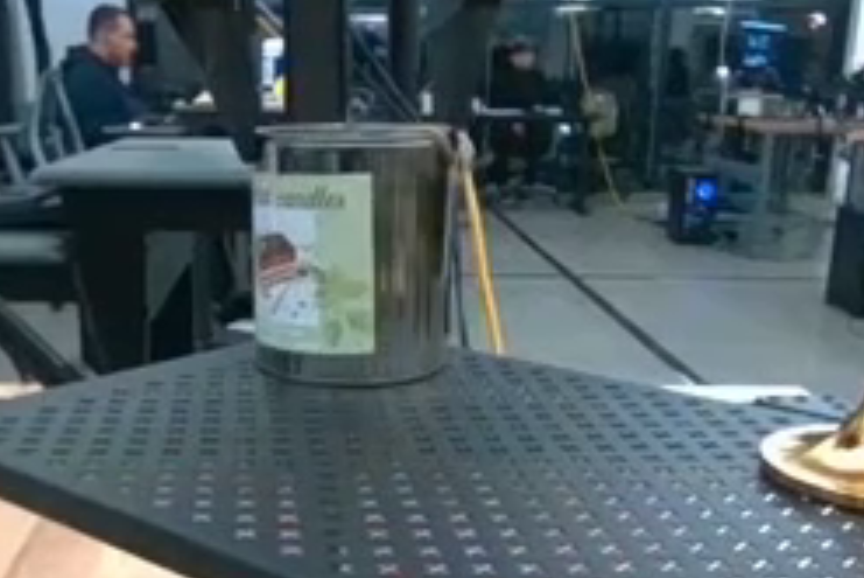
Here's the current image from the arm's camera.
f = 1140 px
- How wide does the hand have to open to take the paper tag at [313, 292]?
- approximately 1.6 in
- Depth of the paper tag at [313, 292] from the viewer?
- approximately 15.7 in
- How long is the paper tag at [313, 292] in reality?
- approximately 2.4 in
